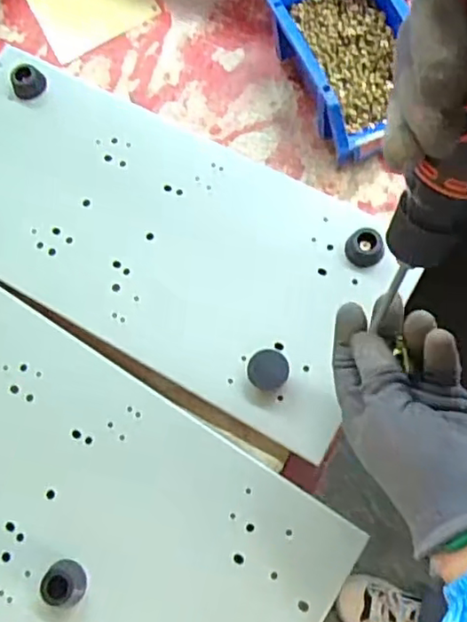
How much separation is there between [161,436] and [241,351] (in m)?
0.089

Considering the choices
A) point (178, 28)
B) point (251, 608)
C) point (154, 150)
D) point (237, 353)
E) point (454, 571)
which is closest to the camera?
point (454, 571)

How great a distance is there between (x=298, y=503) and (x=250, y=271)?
7.25 inches

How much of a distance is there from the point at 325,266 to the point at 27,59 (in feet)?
1.124

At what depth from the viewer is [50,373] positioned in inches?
19.63

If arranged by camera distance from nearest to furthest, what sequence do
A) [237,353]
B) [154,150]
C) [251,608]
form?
[251,608] → [237,353] → [154,150]

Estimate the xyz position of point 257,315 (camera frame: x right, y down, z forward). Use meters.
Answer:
(0.019, 0.003, 0.493)

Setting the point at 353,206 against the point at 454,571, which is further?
the point at 353,206

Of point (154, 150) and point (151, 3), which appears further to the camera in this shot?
point (151, 3)

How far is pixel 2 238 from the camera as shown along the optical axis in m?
0.536

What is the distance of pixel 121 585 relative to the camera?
449 millimetres

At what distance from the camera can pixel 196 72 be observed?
1.933 ft

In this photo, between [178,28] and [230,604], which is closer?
[230,604]

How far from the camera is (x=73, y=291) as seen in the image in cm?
51.4

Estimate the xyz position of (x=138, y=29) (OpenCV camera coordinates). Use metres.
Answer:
(-0.094, -0.278, 0.606)

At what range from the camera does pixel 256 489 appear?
1.494 feet

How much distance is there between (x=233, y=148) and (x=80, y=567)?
366mm

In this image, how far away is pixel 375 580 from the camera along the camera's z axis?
1.118m

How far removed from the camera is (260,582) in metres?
0.439

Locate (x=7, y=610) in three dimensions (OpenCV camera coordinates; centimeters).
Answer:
(-16.1, 21.5, 45.2)

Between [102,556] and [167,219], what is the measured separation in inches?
10.59

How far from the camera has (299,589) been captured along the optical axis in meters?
0.434

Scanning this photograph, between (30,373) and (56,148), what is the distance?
20.3cm
